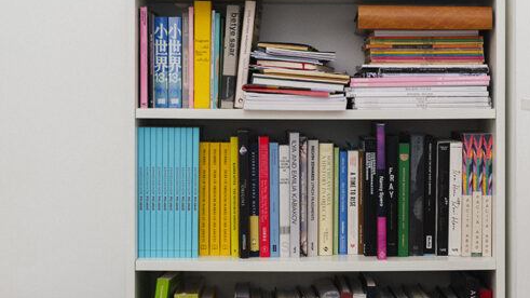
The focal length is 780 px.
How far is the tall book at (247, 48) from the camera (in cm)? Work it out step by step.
Opposite edges: (252, 0), (241, 109)
True size ≈ 28.0 cm
Size in the image = √((252 − 241)² + (109 − 0)²) = 110 px
Depth = focal length × true size ÷ size in the image = 780 × 28.0 ÷ 110 = 198.5 cm
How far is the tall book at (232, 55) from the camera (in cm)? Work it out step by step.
Opposite edges: (234, 4), (226, 107)
True size ≈ 26.4 cm
Size in the image = √((234 − 226)² + (107 − 4)²) = 103 px
Depth = focal length × true size ÷ size in the image = 780 × 26.4 ÷ 103 = 199.9 cm
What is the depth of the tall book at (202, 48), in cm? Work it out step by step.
Opposite edges: (202, 0), (202, 109)
True size ≈ 27.6 cm
Size in the image = 109 − 0 = 109 px
Depth = focal length × true size ÷ size in the image = 780 × 27.6 ÷ 109 = 197.5 cm
